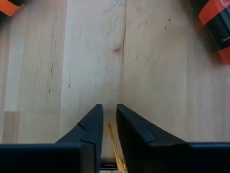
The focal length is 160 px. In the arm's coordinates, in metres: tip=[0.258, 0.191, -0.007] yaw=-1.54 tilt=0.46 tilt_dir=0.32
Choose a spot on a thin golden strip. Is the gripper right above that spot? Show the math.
Thin golden strip: at (112, 132)
Going straight down, the gripper lands at: (112, 112)
Gap right in the image ≈ 0.000 m
Gap up in the image ≈ -0.014 m
Image right, in the arm's axes = (cos(yaw), sin(yaw)) = (cos(-1.54), sin(-1.54)) = (0.031, -1.000)
Image up, in the arm's axes = (-sin(yaw), cos(yaw)) = (1.000, 0.031)
Move = gap right × image right + gap up × image up = 0.000 × (0.031, -1.000) + (-0.014) × (1.000, 0.031) = (-0.014, 0.000) m
New position = tip + move = (0.258, 0.191) + (-0.014, 0.000) = (0.244, 0.191) m
Distance to move = √((-0.014)² + 0.000²) = 0.014 m
Lined up (within 0.02 m)? 0.014 < 0.02, so yes
